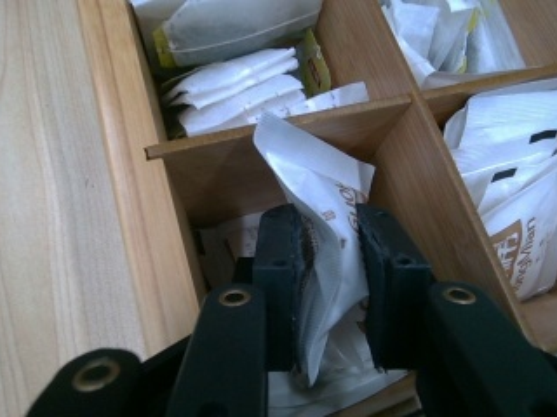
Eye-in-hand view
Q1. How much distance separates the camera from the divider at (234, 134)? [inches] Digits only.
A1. 3.4

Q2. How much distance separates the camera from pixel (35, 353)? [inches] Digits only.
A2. 5.6

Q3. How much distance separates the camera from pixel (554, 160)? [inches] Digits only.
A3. 4.6

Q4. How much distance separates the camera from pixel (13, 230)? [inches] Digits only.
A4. 6.1

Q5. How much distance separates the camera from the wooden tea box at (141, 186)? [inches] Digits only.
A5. 3.4

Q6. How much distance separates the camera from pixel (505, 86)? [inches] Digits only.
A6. 4.3

